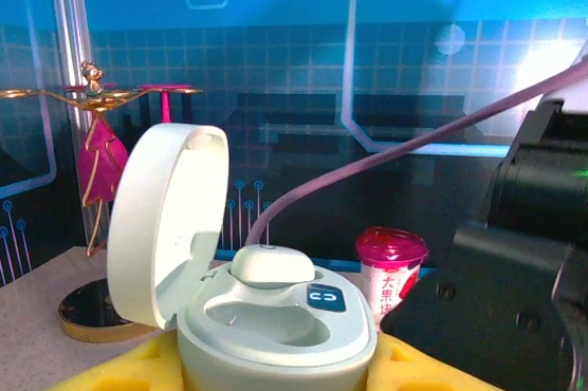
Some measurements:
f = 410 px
Input: The earbud: which way does the pink-lidded cup have to move to get there, right or left?
Output: Left.
Input: Thinking about the earbud, would the pink-lidded cup need to go farther away from the camera or closer to the camera to end up in the same spot?
Output: Closer.
